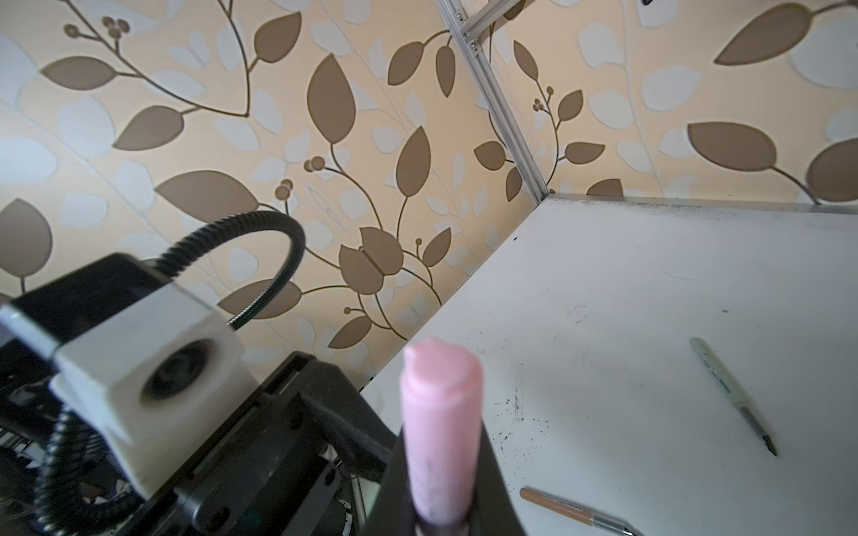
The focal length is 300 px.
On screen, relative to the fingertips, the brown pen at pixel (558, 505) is lower.
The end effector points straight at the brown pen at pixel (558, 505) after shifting 133 mm right and 281 mm down.
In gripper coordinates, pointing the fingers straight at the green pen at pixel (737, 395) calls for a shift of 306 mm right and 163 mm down.
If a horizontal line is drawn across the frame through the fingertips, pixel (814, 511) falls below it.
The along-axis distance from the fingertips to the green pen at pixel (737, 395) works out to 157 mm.
